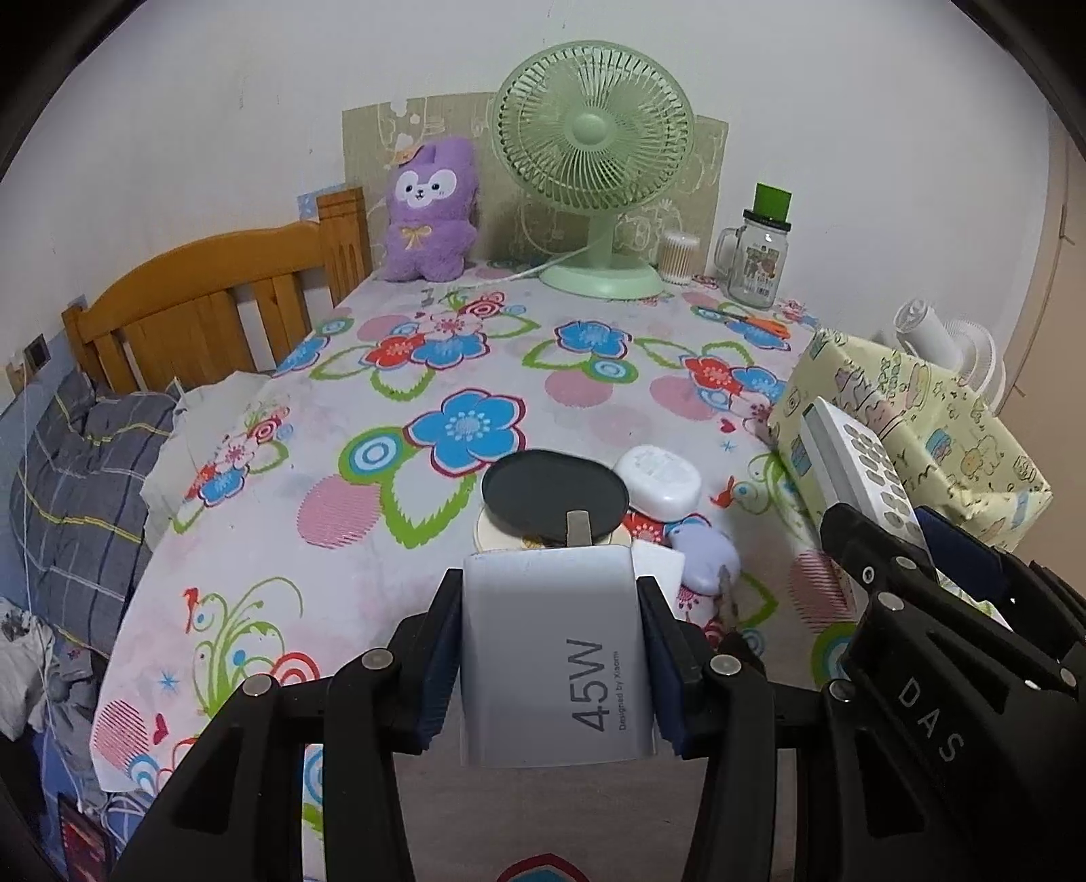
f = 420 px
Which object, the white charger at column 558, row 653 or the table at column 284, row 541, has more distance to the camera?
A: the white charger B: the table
B: the table
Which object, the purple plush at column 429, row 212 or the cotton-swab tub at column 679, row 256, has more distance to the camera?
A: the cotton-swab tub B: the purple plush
A: the cotton-swab tub
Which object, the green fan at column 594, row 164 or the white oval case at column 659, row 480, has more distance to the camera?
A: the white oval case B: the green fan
B: the green fan
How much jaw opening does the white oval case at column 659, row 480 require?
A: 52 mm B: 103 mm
A: 52 mm
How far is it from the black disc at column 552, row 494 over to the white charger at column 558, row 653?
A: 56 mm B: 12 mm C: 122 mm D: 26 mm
C: 122 mm
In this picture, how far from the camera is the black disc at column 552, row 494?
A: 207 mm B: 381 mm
A: 207 mm
